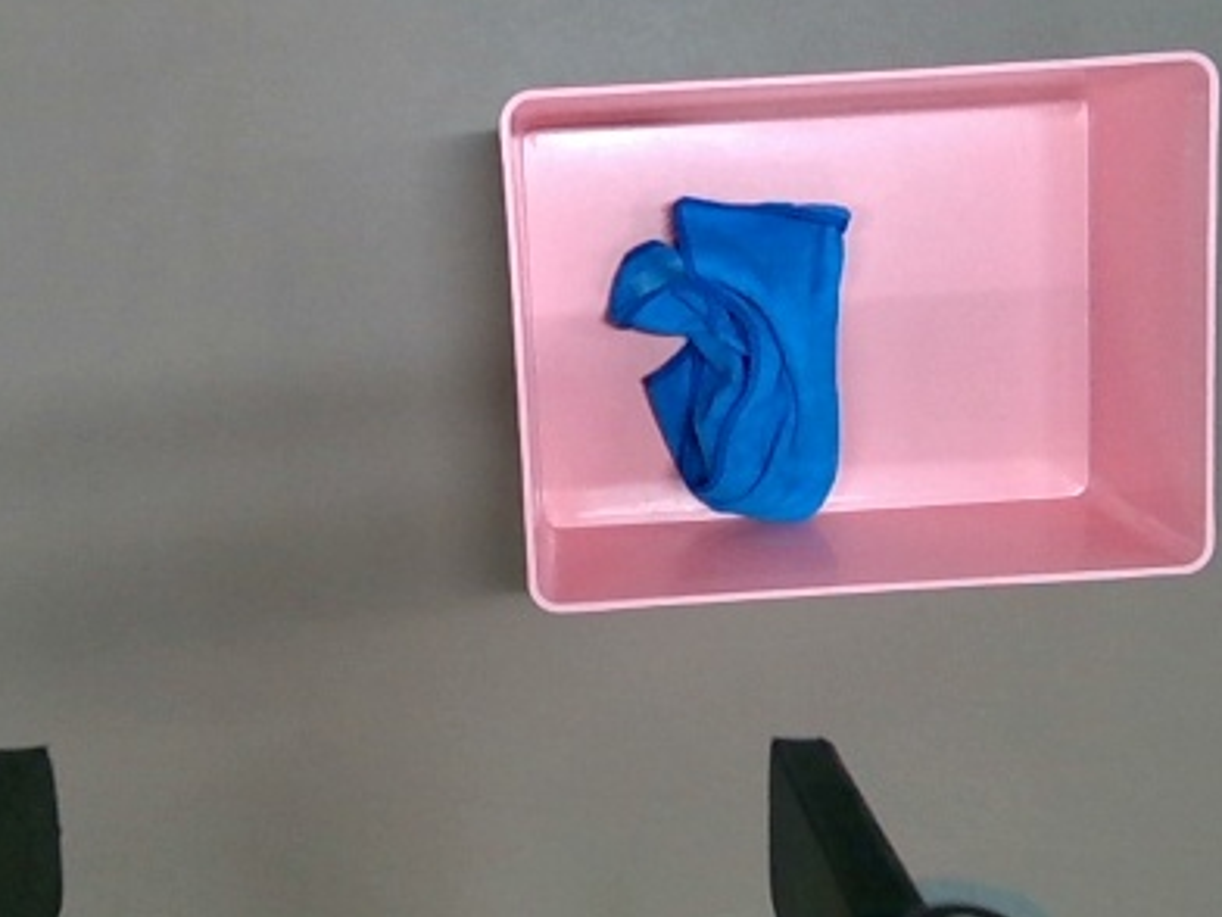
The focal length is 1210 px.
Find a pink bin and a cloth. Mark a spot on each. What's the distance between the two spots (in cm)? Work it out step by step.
Pink bin: pixel (1161, 322), depth ≈ 58.5 cm
Cloth: pixel (755, 394), depth ≈ 62.2 cm
Gap in the image plane ≈ 19.4 cm
Depth gap = 62.2 - 58.5 = 3.7 cm
Straight-line distance = √(gap in the image plane² + depth gap²) = √(19.4² + 3.7²) = 19.7 cm
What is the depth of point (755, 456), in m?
0.632
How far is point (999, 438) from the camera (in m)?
0.652
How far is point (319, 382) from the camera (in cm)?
65.3
